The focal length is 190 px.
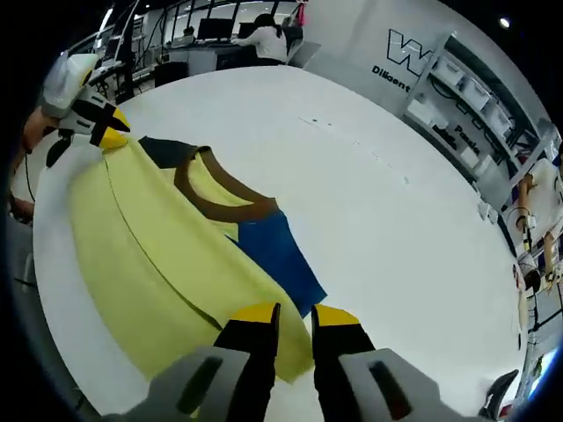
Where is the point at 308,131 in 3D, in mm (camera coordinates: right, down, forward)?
(31, -165, 319)

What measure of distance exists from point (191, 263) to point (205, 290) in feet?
0.086

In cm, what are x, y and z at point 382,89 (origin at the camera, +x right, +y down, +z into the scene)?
(115.6, -166.8, 173.1)

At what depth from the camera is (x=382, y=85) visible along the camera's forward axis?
66.86 inches

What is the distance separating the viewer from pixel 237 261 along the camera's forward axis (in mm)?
137

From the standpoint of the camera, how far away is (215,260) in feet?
0.454

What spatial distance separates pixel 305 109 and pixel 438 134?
1.750m

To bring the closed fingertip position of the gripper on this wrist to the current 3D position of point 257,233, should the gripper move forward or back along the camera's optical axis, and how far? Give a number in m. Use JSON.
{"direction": "forward", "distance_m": 0.046}

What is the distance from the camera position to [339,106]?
47.1cm

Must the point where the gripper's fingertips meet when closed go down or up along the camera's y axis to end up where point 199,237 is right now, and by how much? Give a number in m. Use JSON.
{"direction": "up", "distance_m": 0.040}

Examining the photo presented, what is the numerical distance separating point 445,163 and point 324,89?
1.948ft

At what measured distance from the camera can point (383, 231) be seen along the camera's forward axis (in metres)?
0.227

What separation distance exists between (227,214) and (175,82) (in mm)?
551

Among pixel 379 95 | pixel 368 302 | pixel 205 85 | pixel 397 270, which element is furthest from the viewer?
pixel 379 95

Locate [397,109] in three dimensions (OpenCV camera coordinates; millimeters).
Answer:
(1358, -1421, 1799)

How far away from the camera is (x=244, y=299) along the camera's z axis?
0.127 m

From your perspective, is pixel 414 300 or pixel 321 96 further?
pixel 321 96

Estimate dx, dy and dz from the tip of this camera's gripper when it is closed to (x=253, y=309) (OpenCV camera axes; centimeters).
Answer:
(-3.2, -0.5, -3.4)

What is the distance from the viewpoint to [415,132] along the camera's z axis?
2.145 ft

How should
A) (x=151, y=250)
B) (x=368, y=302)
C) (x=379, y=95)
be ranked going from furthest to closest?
(x=379, y=95)
(x=368, y=302)
(x=151, y=250)

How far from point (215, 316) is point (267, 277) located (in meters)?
0.053

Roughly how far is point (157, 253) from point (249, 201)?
0.108 metres

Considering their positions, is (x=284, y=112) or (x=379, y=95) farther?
(x=379, y=95)

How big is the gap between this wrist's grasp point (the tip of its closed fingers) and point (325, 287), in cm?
4.5

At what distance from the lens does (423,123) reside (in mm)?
1288

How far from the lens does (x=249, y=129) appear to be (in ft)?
0.905

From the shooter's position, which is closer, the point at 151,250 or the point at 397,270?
the point at 151,250
